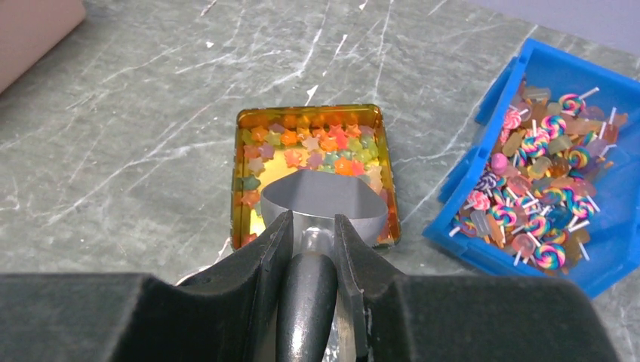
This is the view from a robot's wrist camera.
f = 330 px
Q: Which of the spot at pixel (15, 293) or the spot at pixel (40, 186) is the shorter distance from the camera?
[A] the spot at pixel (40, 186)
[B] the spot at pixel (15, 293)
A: [B]
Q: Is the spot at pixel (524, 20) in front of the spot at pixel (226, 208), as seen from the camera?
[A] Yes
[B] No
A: [B]
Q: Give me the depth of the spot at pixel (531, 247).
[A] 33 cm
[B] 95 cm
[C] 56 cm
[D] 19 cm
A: [A]
